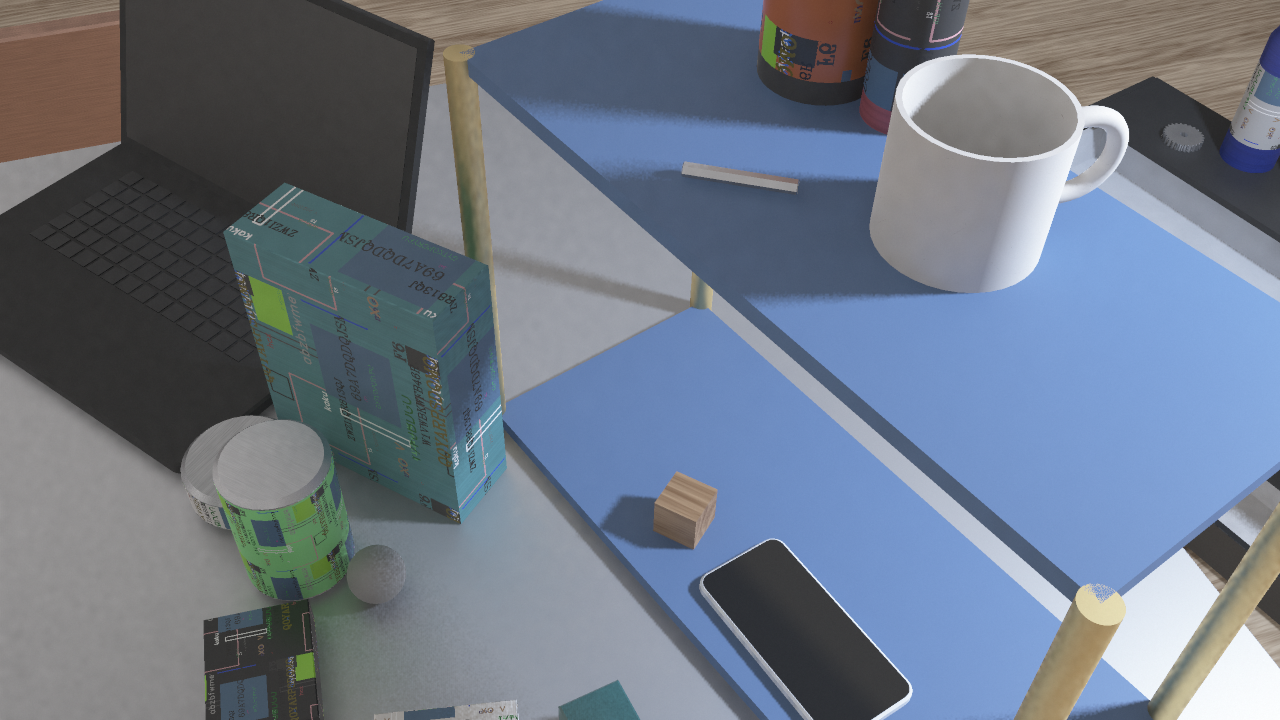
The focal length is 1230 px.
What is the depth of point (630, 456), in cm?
91.3
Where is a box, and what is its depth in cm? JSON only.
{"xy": [375, 345], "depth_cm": 78.3}
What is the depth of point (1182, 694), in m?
0.744
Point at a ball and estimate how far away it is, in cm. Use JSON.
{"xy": [376, 574], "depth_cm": 80.8}
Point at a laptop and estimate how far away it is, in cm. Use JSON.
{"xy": [182, 172], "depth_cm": 113.2}
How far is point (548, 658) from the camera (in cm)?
80.7
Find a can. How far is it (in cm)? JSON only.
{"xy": [285, 508], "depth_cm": 75.9}
